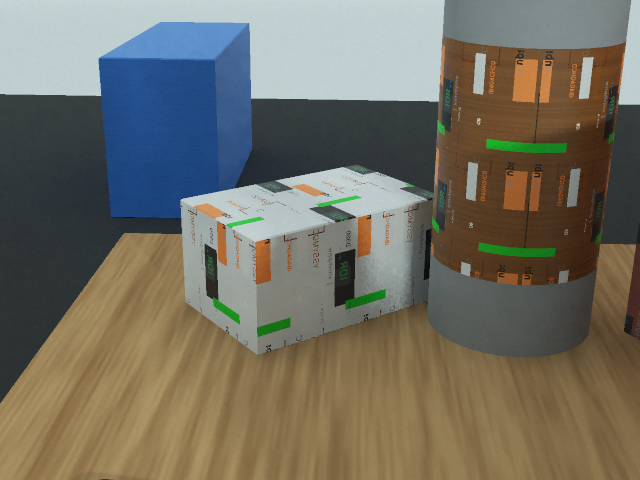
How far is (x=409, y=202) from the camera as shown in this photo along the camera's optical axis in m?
0.484

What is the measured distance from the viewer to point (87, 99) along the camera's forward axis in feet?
15.239

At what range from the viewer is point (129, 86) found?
2.751m

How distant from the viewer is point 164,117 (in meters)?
2.781

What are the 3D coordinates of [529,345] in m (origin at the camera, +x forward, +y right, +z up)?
(0.449, 0.106, -0.053)

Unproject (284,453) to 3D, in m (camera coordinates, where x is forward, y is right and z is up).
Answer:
(0.371, -0.015, -0.089)

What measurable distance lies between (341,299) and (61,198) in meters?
2.781

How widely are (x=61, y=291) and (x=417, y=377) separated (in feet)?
6.763

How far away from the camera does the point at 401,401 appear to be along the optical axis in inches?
16.16

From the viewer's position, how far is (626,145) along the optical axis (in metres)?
3.834

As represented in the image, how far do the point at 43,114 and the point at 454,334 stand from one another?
13.618ft

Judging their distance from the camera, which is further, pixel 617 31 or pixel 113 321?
pixel 113 321

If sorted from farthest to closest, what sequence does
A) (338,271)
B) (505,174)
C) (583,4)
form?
(338,271) → (505,174) → (583,4)

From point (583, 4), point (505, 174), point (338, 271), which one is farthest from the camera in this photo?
point (338, 271)

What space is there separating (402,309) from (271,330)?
3.52 inches

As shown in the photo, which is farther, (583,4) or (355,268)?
(355,268)

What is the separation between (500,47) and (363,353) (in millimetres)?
165

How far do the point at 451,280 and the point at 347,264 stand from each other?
0.055 meters

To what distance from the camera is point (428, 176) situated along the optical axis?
11.076 feet

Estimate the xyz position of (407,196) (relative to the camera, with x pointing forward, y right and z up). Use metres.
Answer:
(0.494, 0.049, 0.024)

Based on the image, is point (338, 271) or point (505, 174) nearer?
point (505, 174)

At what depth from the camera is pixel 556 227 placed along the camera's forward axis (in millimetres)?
428

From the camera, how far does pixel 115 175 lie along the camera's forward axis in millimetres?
2856
